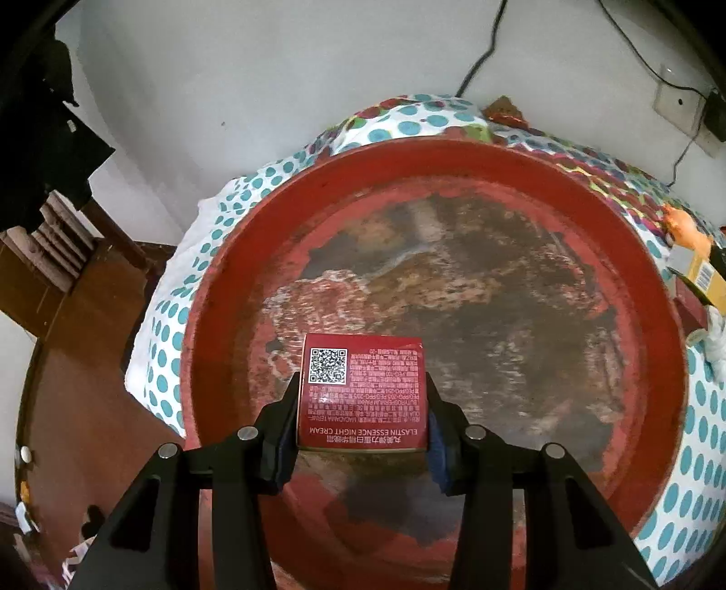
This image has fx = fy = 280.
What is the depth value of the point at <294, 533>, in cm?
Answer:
10.4 centimetres.
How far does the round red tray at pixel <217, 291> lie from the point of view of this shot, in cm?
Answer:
15.6 centimetres.
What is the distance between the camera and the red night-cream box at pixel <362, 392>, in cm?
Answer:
9.1 centimetres.
